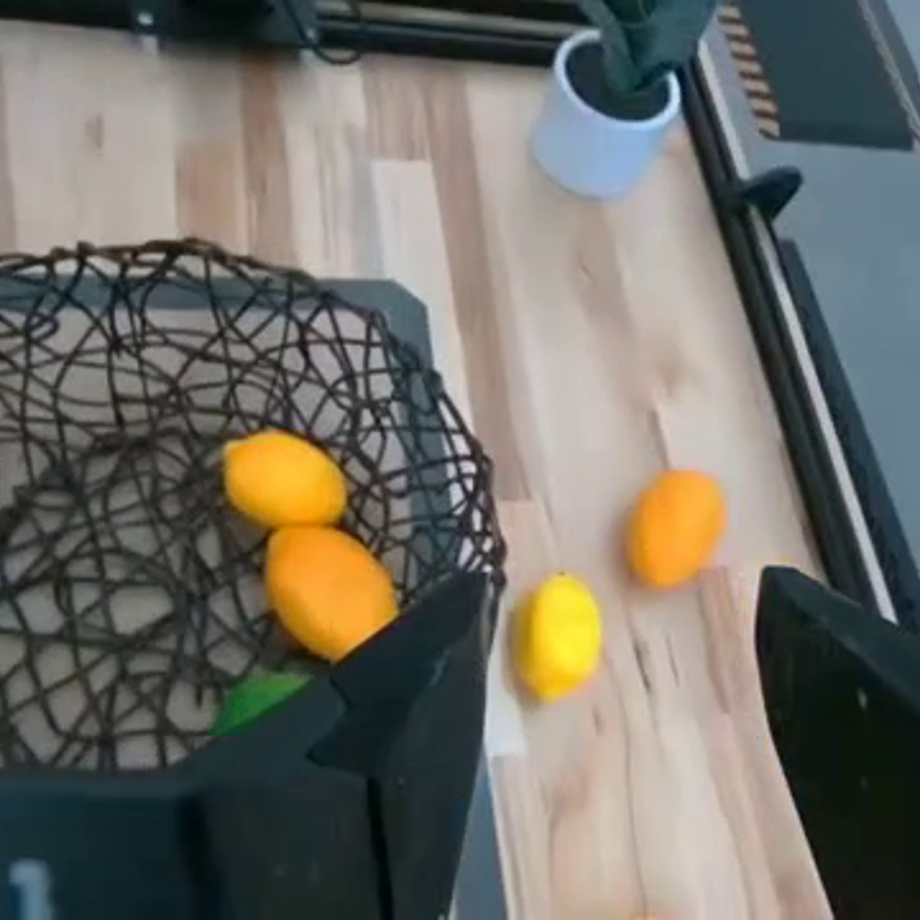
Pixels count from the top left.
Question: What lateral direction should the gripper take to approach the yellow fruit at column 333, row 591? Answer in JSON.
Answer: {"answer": "left"}

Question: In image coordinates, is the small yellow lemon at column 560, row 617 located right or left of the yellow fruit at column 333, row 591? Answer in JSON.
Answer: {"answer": "right"}

